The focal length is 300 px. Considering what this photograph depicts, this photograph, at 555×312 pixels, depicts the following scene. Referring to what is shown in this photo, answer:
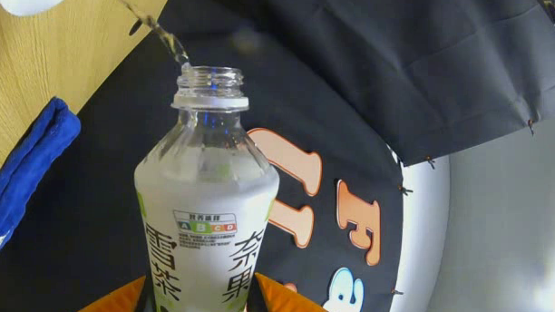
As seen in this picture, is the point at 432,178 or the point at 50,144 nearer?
the point at 50,144

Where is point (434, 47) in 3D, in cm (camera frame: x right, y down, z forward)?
(64.5, -44.8, 93.8)

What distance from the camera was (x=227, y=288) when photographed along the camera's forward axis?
0.100 metres

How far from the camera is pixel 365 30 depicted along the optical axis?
2.865ft

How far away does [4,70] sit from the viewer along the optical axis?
148 millimetres

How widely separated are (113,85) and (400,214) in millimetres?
1394

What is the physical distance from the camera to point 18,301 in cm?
28.3

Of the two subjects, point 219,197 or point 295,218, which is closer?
point 219,197

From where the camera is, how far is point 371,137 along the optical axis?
49.89 inches

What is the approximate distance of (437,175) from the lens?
6.215 feet

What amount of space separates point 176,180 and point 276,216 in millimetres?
640

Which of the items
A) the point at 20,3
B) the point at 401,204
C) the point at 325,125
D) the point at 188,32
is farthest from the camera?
the point at 401,204

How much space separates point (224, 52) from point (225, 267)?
809 millimetres

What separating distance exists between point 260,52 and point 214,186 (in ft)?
2.924

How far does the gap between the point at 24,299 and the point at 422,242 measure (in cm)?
184.8

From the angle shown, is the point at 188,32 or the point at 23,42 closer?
the point at 23,42

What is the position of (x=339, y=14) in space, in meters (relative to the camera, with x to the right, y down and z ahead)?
(0.230, -0.503, 0.826)

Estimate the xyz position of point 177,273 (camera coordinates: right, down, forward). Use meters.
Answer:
(-0.033, 0.049, 0.093)

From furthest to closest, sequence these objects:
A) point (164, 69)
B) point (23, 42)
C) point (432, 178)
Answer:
point (432, 178)
point (164, 69)
point (23, 42)

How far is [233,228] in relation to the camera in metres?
0.089

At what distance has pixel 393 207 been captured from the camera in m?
1.315

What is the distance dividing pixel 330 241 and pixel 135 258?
575 mm

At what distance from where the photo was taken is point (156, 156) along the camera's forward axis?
90mm
